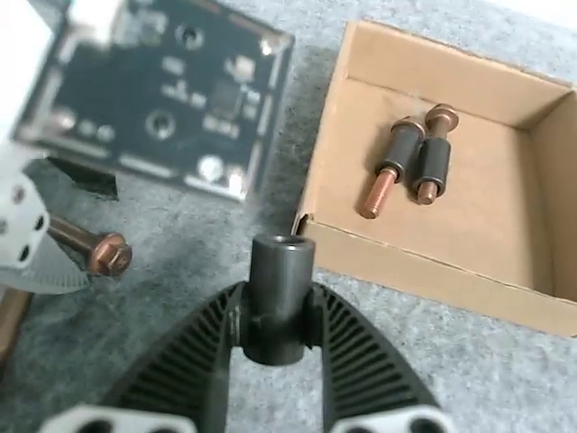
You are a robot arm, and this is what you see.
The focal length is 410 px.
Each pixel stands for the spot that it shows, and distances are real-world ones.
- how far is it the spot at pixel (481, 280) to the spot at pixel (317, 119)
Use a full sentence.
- The 3D distance between the spot at pixel (481, 280) and the spot at pixel (317, 119) comes to 0.134 m.
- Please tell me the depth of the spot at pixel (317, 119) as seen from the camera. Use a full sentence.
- The distance from the camera to the spot at pixel (317, 119) is 0.250 m.
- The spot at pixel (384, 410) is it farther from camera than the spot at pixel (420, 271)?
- No.
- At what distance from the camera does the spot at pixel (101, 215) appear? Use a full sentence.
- The photo places the spot at pixel (101, 215) at a depth of 0.187 m.
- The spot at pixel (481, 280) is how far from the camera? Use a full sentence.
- The spot at pixel (481, 280) is at a depth of 0.171 m.
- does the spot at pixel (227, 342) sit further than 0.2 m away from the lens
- No.
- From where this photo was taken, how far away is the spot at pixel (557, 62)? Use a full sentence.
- In camera coordinates, the spot at pixel (557, 62) has a depth of 0.346 m.
